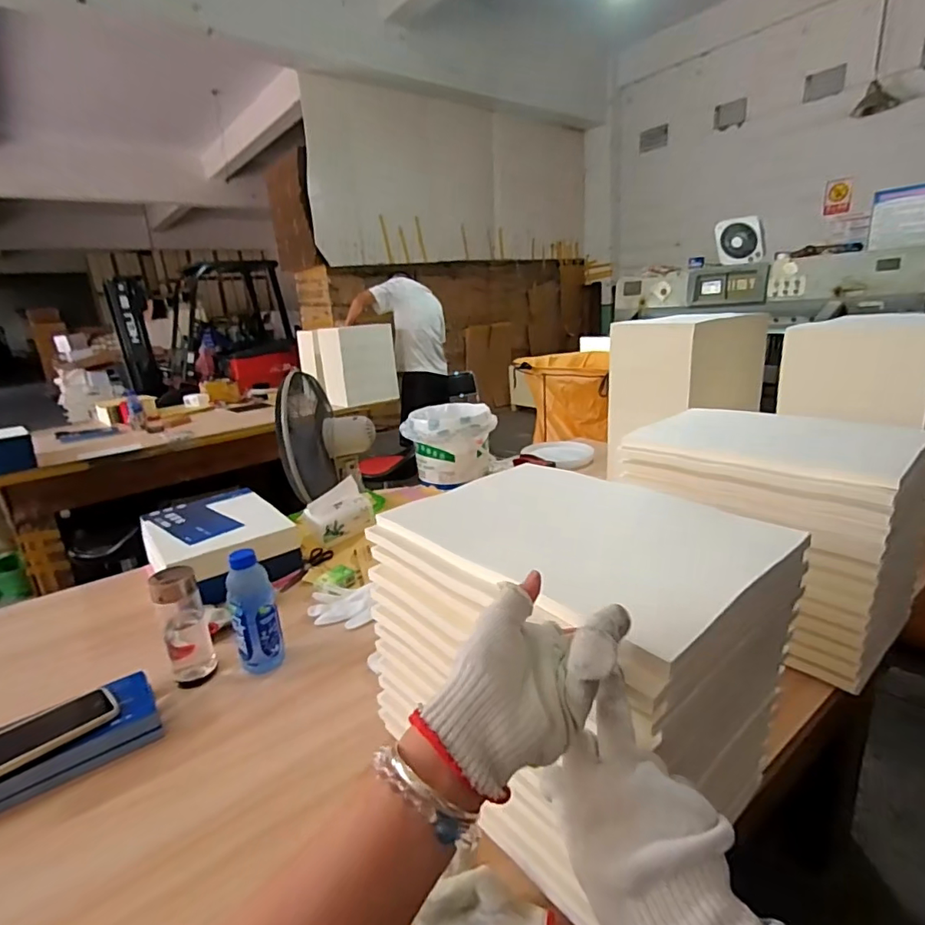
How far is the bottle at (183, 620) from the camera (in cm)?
83.4
